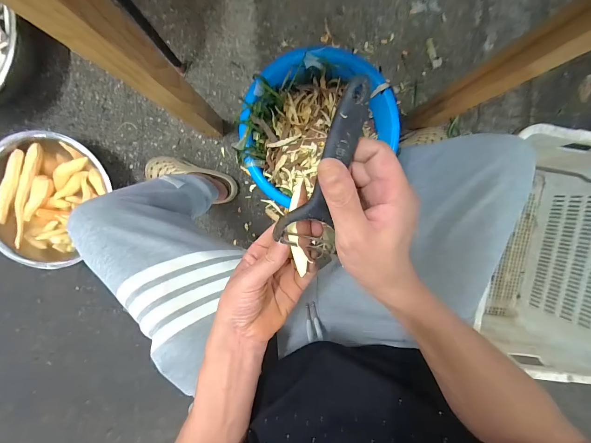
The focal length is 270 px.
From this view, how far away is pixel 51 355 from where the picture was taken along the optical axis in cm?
96.5

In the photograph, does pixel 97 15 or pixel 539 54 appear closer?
pixel 97 15

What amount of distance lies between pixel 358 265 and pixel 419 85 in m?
0.91

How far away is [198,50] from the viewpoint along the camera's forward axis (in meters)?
0.88

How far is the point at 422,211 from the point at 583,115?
0.99 meters

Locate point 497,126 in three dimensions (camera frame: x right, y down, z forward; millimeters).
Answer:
(656, -307, 892)

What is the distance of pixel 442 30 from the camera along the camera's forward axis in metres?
0.87

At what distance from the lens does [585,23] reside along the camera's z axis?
1.217 feet

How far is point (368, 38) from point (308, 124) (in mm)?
470

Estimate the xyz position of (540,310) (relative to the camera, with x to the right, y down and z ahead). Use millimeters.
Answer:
(801, 289, 897)

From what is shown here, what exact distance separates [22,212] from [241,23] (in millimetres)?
884

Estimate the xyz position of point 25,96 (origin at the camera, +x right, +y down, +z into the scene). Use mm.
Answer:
(-874, -407, 891)

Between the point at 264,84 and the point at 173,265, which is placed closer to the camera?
the point at 173,265

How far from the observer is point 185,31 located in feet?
2.86

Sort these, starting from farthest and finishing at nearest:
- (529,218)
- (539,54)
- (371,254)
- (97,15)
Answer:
(529,218), (539,54), (97,15), (371,254)

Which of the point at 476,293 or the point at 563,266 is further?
the point at 563,266

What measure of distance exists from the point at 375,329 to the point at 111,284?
394mm

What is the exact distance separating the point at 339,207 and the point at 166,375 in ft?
1.20

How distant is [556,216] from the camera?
895 millimetres

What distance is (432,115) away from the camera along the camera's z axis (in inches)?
29.71

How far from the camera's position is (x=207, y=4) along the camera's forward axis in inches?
34.09

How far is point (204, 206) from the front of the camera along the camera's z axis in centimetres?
72.7

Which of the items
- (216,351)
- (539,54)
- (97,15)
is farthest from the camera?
(539,54)
